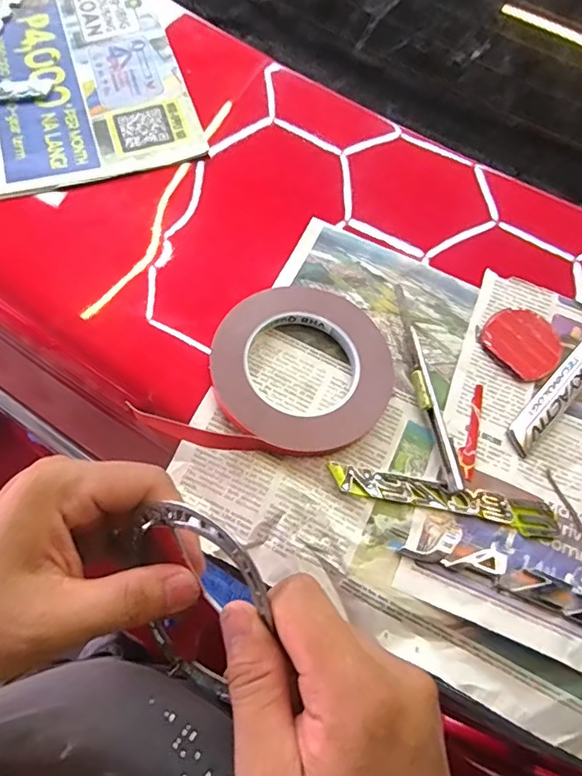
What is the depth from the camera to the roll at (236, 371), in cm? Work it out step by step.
Opposite edges: (129, 405), (386, 405)
True size parallel to the image plane ≈ 17.7 cm
Size in the image = 386 - 129 = 257 px
Focal length ≈ 520 px
Depth = focal length * true size / size in the image = 520 * 17.7 / 257 = 35.8 cm
